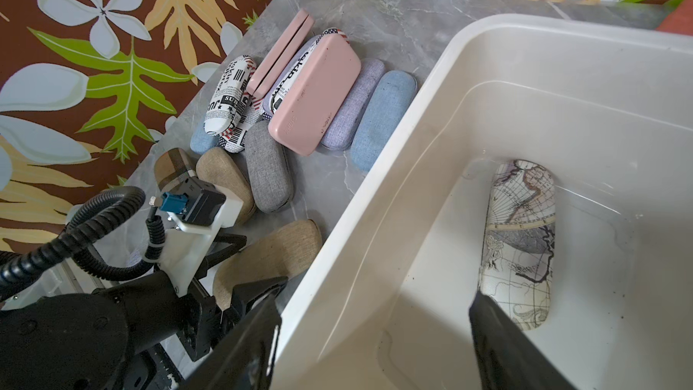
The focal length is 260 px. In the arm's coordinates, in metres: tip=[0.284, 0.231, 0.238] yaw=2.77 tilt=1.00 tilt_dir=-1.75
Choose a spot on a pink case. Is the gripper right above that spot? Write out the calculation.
Pink case: pixel (315, 98)
Spot straight below the gripper: (424, 320)
Error right in the image ≈ -0.119 m
Error up in the image ≈ 0.252 m
Image right, in the arm's axes = (cos(yaw), sin(yaw)) = (cos(2.77), sin(2.77)) = (-0.932, 0.363)
Image up, in the arm's axes = (-sin(yaw), cos(yaw)) = (-0.363, -0.932)
Move = error right · image right + error up · image up = -0.119 · (-0.932, 0.363) + 0.252 · (-0.363, -0.932) = (0.019, -0.278) m
New position = tip + move = (0.284, 0.231) + (0.019, -0.278) = (0.303, -0.047) m
Length of the move = √(0.019² + (-0.278)²) = 0.279 m
Lined up (within 0.02 m)? 0.279 ≥ 0.02, so no
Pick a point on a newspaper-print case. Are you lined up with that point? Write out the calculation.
Newspaper-print case: pixel (228, 98)
Spot straight below the gripper: (424, 320)
Error right in the image ≈ -0.288 m
Error up in the image ≈ 0.302 m
Image right, in the arm's axes = (cos(yaw), sin(yaw)) = (cos(2.77), sin(2.77)) = (-0.932, 0.363)
Image up, in the arm's axes = (-sin(yaw), cos(yaw)) = (-0.363, -0.932)
Move = error right · image right + error up · image up = -0.288 · (-0.932, 0.363) + 0.302 · (-0.363, -0.932) = (0.159, -0.386) m
New position = tip + move = (0.284, 0.231) + (0.159, -0.386) = (0.443, -0.155) m
Length of the move = √(0.159² + (-0.386)²) = 0.417 m
Lined up (within 0.02 m)? 0.417 ≥ 0.02, so no
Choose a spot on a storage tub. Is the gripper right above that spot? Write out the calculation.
Storage tub: pixel (596, 33)
Spot straight below the gripper: (424, 320)
Error right in the image ≈ 0.145 m
Error up in the image ≈ 0.156 m
Image right, in the arm's axes = (cos(yaw), sin(yaw)) = (cos(2.77), sin(2.77)) = (-0.932, 0.363)
Image up, in the arm's axes = (-sin(yaw), cos(yaw)) = (-0.363, -0.932)
Move = error right · image right + error up · image up = 0.145 · (-0.932, 0.363) + 0.156 · (-0.363, -0.932) = (-0.192, -0.093) m
New position = tip + move = (0.284, 0.231) + (-0.192, -0.093) = (0.092, 0.138) m
Length of the move = √((-0.192)² + (-0.093)²) = 0.213 m
Lined up (within 0.02 m)? 0.213 ≥ 0.02, so no
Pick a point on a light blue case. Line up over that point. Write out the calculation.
Light blue case: pixel (382, 117)
Spot straight below the gripper: (424, 320)
Error right in the image ≈ -0.034 m
Error up in the image ≈ 0.240 m
Image right, in the arm's axes = (cos(yaw), sin(yaw)) = (cos(2.77), sin(2.77)) = (-0.932, 0.363)
Image up, in the arm's axes = (-sin(yaw), cos(yaw)) = (-0.363, -0.932)
Move = error right · image right + error up · image up = -0.034 · (-0.932, 0.363) + 0.240 · (-0.363, -0.932) = (-0.055, -0.236) m
New position = tip + move = (0.284, 0.231) + (-0.055, -0.236) = (0.229, -0.005) m
Length of the move = √((-0.055)² + (-0.236)²) = 0.242 m
Lined up before moving (within 0.02 m)? 0.242 ≥ 0.02, so no
